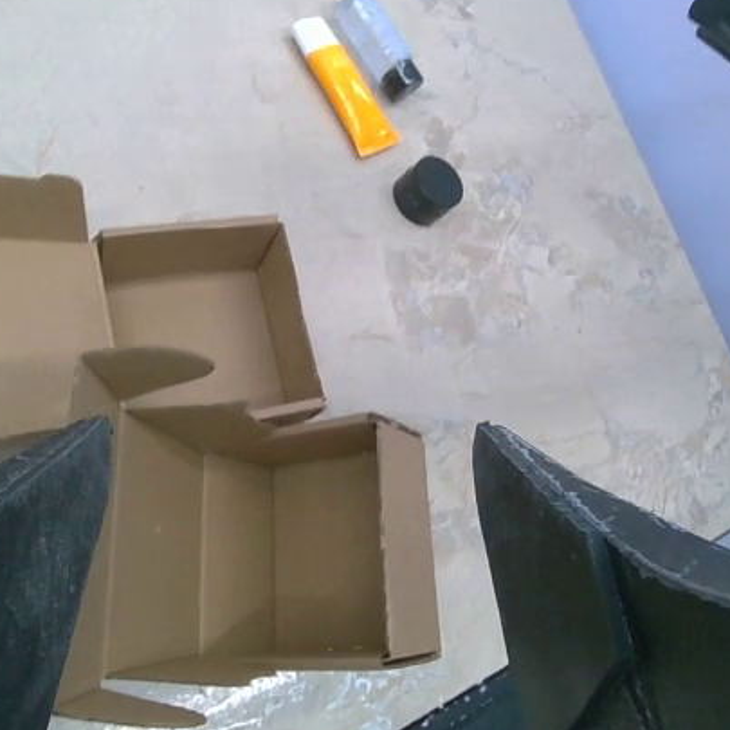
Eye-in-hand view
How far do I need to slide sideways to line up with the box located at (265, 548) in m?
0.028 meters left.
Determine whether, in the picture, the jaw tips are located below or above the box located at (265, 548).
Above.
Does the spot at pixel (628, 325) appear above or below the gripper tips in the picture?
Above.
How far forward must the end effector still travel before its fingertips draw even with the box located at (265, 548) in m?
About 0.090 meters.
